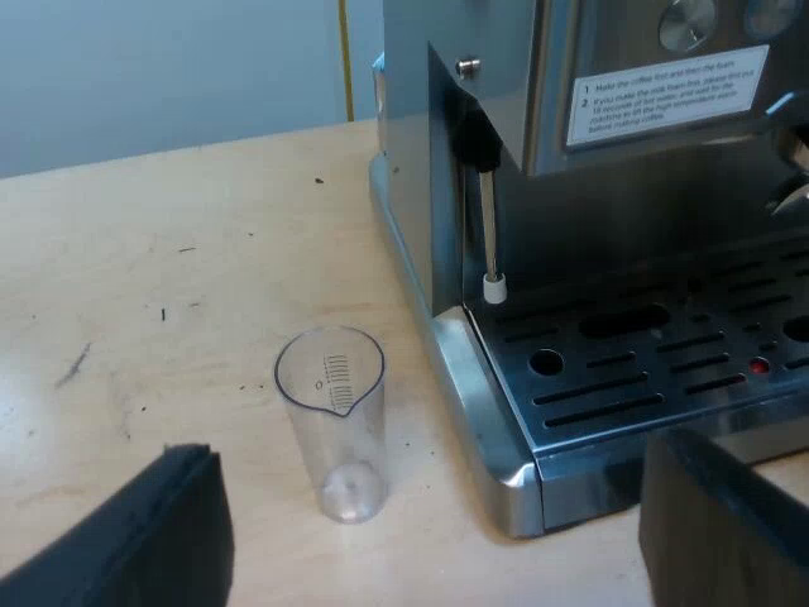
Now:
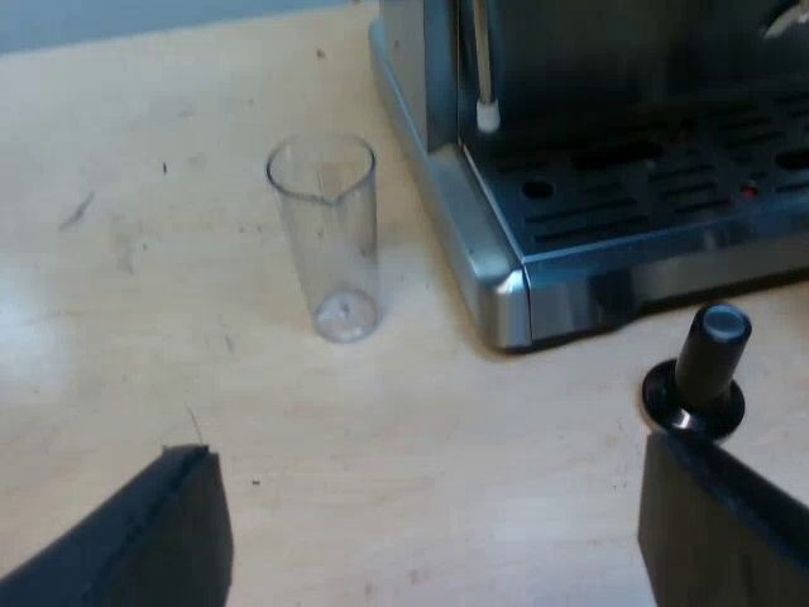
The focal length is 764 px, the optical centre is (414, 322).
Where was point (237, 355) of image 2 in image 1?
[239, 540]
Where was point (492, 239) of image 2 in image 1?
[501, 422]
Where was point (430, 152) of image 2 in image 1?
[435, 315]
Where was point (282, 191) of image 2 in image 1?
[291, 400]
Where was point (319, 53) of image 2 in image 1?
[318, 180]
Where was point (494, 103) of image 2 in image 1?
[501, 279]
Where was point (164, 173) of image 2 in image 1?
[163, 321]
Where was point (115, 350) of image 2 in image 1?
hidden
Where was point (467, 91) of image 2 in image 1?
[472, 257]
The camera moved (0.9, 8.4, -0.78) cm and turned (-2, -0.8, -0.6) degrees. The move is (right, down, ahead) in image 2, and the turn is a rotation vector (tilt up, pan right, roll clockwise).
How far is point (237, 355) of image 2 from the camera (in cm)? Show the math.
Same point in image 1: (239, 540)
Lens distortion: small
Corrected for the turn = (239, 540) rotated by (2, 0.8, 0.6) degrees = (250, 509)
Parallax in y = 509 - 355 = 154 px
Pixels from centre = 509 - 322 = 187 px
Depth = (focal length * move down - pixels from centre * move ahead) / parallax = (764 * 8.4 - 187 * (-0.78)) / 154 = (6417.6 - (-145.86)) / 154 = 6563.46 / 154 = 42.6 cm
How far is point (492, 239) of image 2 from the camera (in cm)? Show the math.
Same point in image 1: (501, 422)
Lens distortion: small
Corrected for the turn = (501, 422) rotated by (2, 0.8, 0.6) degrees = (511, 396)
Parallax in y = 396 - 239 = 157 px
Pixels from centre = 396 - 322 = 74 px
Depth = (focal length * move down - pixels from centre * move ahead) / parallax = (764 * 8.4 - 74 * (-0.78)) / 157 = (6417.6 - (-57.72)) / 157 = 6475.32 / 157 = 41.2 cm
